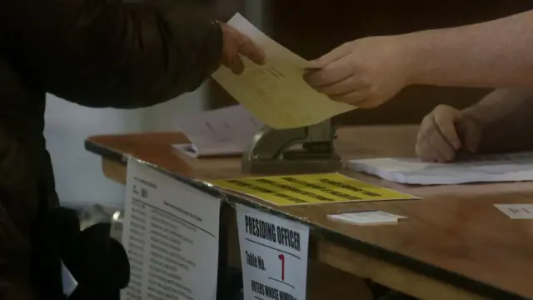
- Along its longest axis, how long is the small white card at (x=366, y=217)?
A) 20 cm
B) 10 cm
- B) 10 cm
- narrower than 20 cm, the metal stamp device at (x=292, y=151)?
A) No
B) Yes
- B) Yes
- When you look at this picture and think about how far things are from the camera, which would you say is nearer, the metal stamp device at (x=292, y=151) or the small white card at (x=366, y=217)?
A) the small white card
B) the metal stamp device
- A) the small white card
